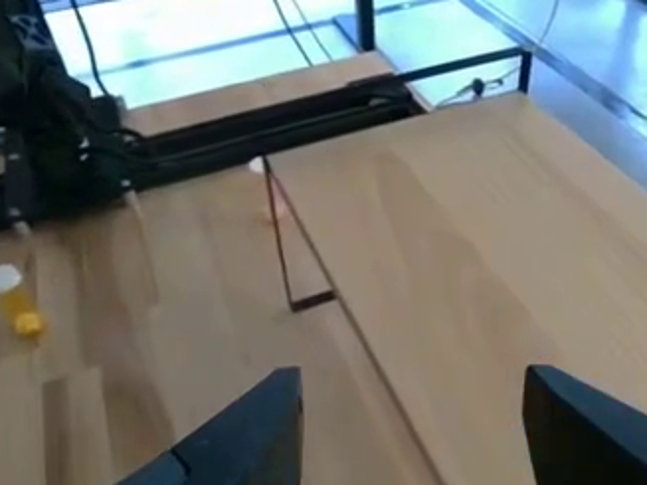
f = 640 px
### Which is closer to where the photo was taken from, the spot at (208, 373) or the spot at (194, 460)?
spot at (194, 460)

### Depth reading at the spot at (568, 92) (centimetres)? Digits only.
237.4

### Is it the case that the spot at (636, 462) is closer to the camera than the spot at (240, 193)?
yes

### Does the spot at (624, 240) sit beyond the 20 cm mark from the camera?
yes

### Tell me how far into the scene the spot at (240, 60) sits, measured from the camera. In centimetres, please. Digits only.
278.1

### What is the direct line distance between the spot at (208, 373) and the spot at (240, 193) (centimetres)? Digits only.
22.7

